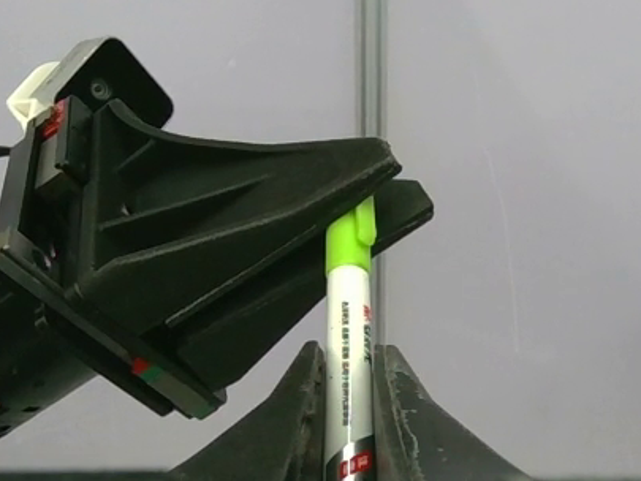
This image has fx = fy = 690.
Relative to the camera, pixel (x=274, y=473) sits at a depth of eight centimetres.
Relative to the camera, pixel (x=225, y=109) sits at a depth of eighty-five centimetres.
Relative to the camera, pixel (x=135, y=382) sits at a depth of nineteen centimetres.
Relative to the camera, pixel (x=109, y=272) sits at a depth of seventeen centimetres.
